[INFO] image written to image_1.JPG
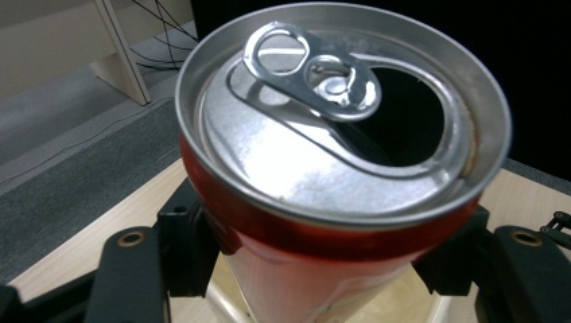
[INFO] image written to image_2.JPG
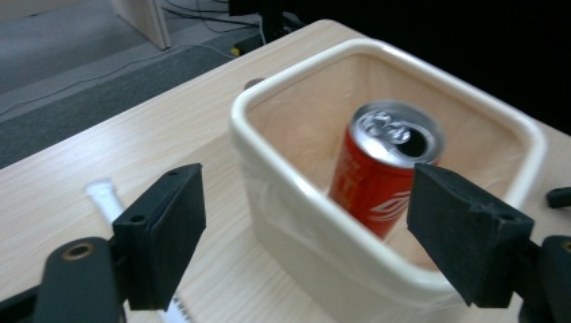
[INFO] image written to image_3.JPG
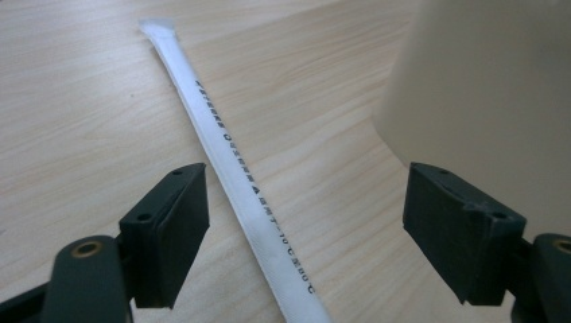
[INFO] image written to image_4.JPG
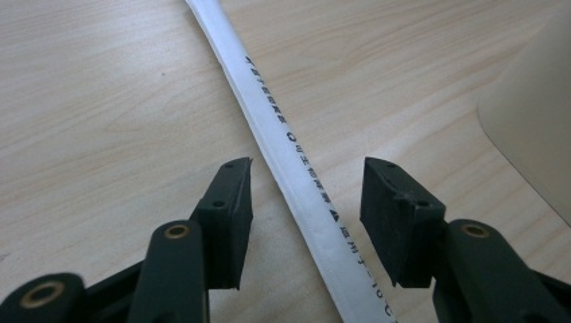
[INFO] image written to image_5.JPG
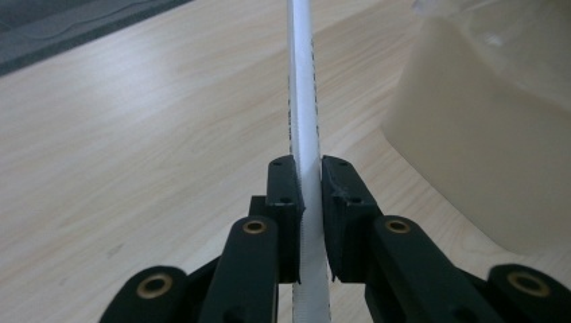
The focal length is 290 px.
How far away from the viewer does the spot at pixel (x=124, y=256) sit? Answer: 0.18 metres
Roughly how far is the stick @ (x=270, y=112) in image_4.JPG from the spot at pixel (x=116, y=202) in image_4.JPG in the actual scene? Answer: 0.07 metres
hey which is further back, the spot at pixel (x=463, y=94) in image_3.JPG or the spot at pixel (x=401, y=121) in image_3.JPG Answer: the spot at pixel (x=401, y=121) in image_3.JPG
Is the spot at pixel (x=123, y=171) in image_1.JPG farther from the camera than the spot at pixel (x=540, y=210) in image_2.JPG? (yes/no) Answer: yes
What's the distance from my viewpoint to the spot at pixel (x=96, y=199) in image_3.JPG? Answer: 0.15 metres
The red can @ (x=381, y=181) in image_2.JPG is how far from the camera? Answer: 0.16 metres
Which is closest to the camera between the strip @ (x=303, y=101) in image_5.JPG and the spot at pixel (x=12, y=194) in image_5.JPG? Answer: the strip @ (x=303, y=101) in image_5.JPG
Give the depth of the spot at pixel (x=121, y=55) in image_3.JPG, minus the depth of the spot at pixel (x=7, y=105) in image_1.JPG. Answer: -1.45 metres
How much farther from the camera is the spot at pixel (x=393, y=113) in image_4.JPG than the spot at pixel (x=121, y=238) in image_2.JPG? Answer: 0.08 metres
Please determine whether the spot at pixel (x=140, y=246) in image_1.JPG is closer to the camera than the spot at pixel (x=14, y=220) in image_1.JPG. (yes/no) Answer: yes
